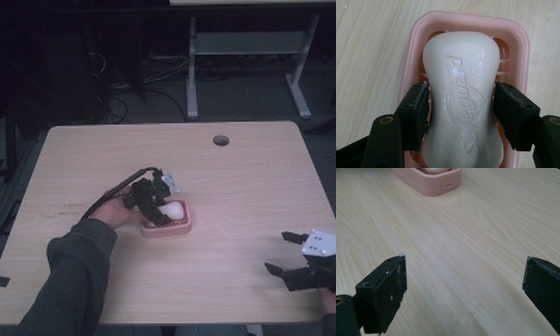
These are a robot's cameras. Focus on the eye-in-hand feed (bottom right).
Give the range difference of the pink dish at (430, 180) relative to the point at (411, 280). No need to be exact. Reply in plain English.
The extra depth of the pink dish at (430, 180) over the point at (411, 280) is 3 inches.
How far is the point at (435, 175) from me, looking through this camera? No need to be exact. Reply in plain English.
Along the camera's viewing axis, the point at (435, 175) is 9 inches out.
Tell me which of the point at (504, 283) and the point at (474, 245) is more distant from the lens. Reply in plain English.
Ranking the point at (504, 283) and the point at (474, 245) by depth, the farther comes out as the point at (474, 245).
